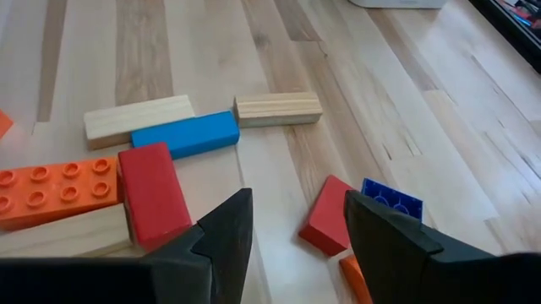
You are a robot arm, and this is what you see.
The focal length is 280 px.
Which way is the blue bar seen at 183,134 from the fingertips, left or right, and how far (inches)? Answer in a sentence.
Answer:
The off-center distance of the blue bar seen at 183,134 from the gripper centerline is 3.1 inches to the left.
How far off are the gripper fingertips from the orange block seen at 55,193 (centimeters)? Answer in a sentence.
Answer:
The gap between the jaw tips and the orange block seen at 55,193 is about 14.8 centimeters.
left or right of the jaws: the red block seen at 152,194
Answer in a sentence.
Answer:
Relative to the end effector, the red block seen at 152,194 falls on the left.
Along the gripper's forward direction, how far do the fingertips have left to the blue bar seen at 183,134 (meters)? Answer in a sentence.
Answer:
Along where the gripper points, the separation between its tips and the blue bar seen at 183,134 is 0.099 meters.
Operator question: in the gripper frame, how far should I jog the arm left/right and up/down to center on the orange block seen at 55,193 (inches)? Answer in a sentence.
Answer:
The alignment correction needed for the orange block seen at 55,193 in the gripper's own frame is 5.5 inches to the left and 0.9 inches down.
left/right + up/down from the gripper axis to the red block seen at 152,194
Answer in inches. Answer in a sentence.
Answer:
The in-plane displacement from the gripper axis to the red block seen at 152,194 amounts to 3.2 inches to the left and 0.9 inches down.
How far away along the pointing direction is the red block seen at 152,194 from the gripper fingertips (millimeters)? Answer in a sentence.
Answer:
Depth-wise, along the approach, the red block seen at 152,194 lies in front of the fingers by 46 millimeters.
